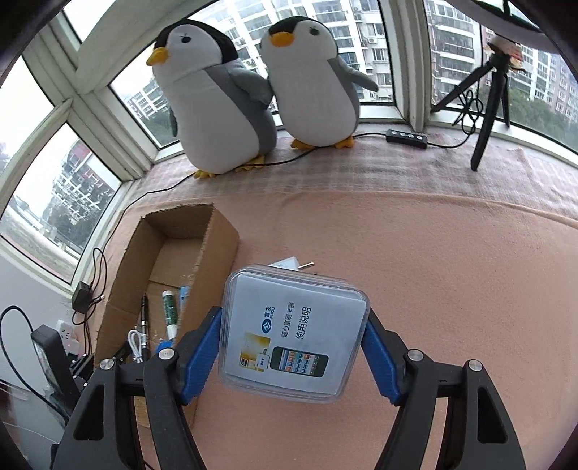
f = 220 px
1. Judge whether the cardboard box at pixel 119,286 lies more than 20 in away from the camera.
no
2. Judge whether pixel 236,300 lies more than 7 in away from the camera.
no
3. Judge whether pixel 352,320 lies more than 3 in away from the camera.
yes
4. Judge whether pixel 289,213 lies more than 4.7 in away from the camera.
yes
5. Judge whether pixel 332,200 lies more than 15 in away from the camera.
no
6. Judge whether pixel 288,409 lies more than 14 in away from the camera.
no
